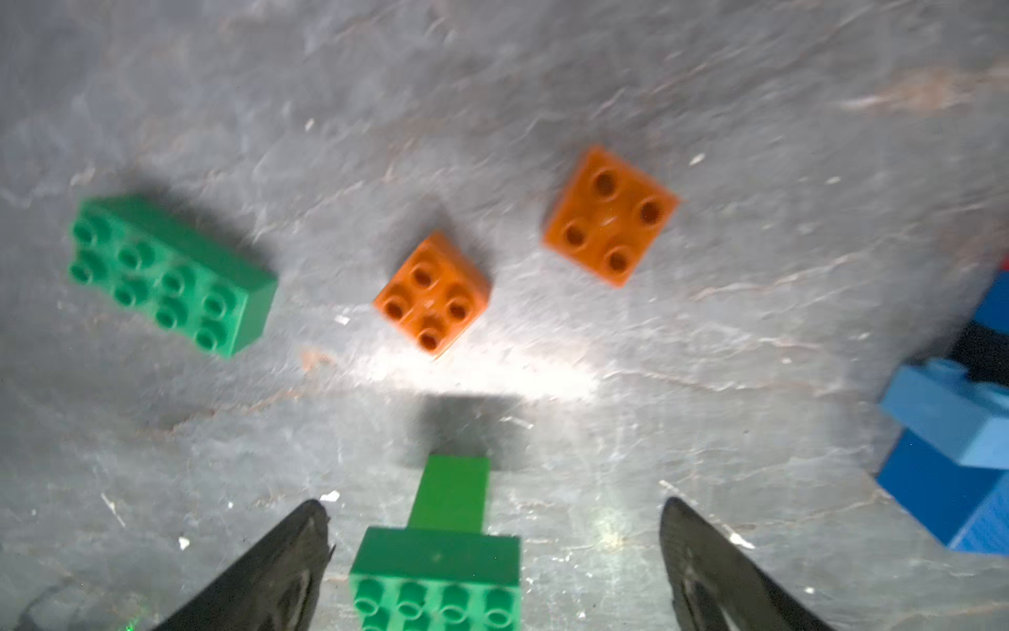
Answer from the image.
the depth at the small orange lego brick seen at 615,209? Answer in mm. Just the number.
111
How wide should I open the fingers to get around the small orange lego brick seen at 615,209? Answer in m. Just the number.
0.032
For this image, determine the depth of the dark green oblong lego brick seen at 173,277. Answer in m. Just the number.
0.132
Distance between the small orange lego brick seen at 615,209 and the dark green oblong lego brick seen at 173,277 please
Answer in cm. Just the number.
16.1
